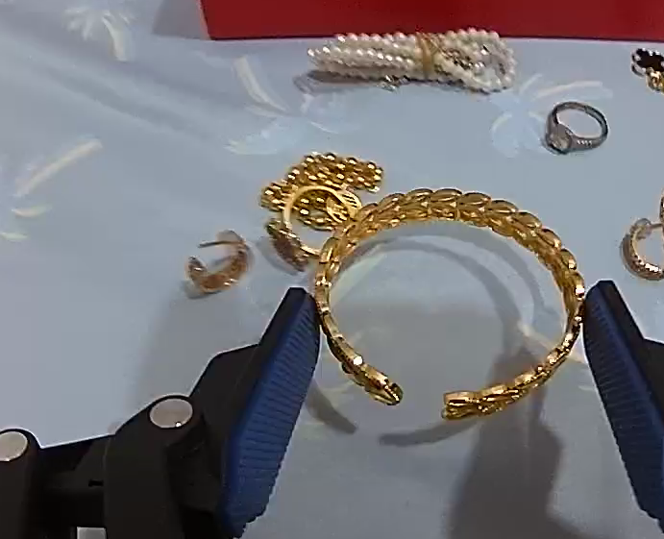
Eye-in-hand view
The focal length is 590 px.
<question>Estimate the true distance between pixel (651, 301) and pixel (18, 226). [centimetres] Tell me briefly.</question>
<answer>It's about 19.1 centimetres.</answer>
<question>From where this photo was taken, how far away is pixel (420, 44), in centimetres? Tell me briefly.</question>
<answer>Approximately 18.2 centimetres.</answer>
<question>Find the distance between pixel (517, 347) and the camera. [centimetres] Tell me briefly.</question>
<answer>Pixel (517, 347) sits about 14.5 centimetres away.</answer>
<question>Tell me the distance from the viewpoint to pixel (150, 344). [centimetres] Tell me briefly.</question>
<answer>Approximately 15.1 centimetres.</answer>
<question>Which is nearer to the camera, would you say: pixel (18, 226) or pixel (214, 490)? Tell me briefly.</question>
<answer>Pretty sure it's pixel (214, 490).</answer>
